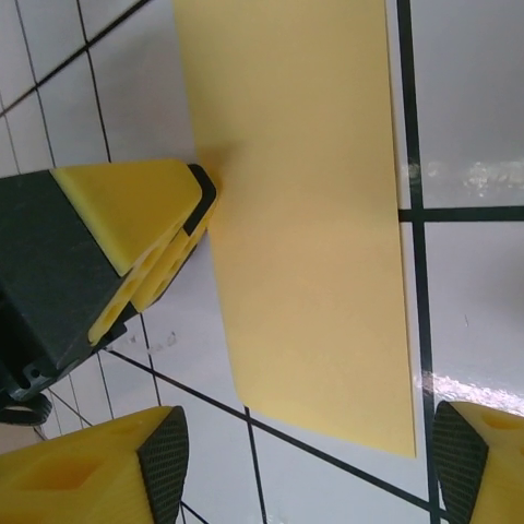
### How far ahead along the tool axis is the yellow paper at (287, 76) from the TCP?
9.1cm

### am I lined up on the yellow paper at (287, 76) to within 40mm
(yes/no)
no

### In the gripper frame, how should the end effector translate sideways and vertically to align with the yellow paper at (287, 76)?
left: 0.7cm and up: 6.5cm

